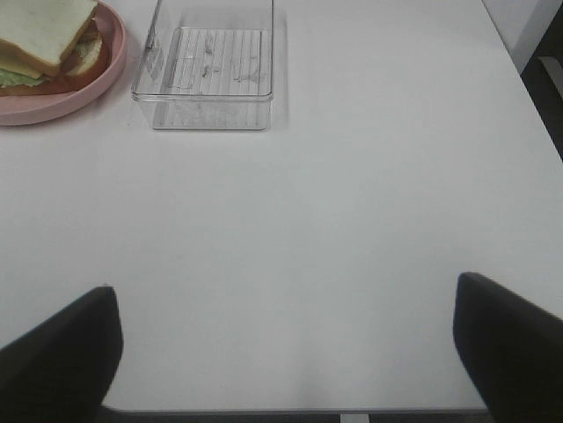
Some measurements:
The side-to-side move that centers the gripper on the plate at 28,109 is 235 mm left.
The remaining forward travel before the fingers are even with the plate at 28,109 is 329 mm.
